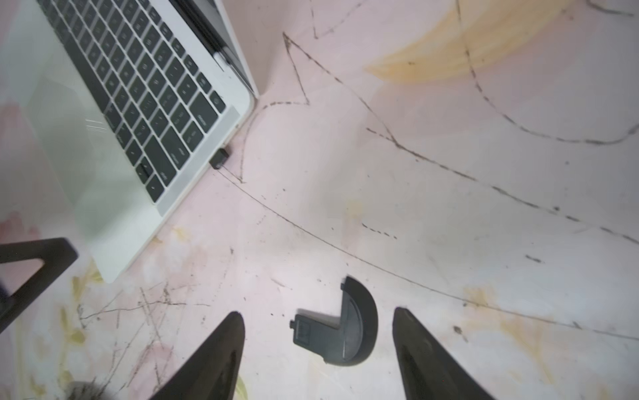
Tell me how much more distant the receiver at <220, 158> is than pixel <480, 155>.
=> ~1.8 inches
What's the distance between the receiver at <220, 158> and pixel <480, 155>?
=> ~6.5 inches
Which one is more distant from the lens: pixel <68, 66> or pixel <576, 356>?
=> pixel <68, 66>
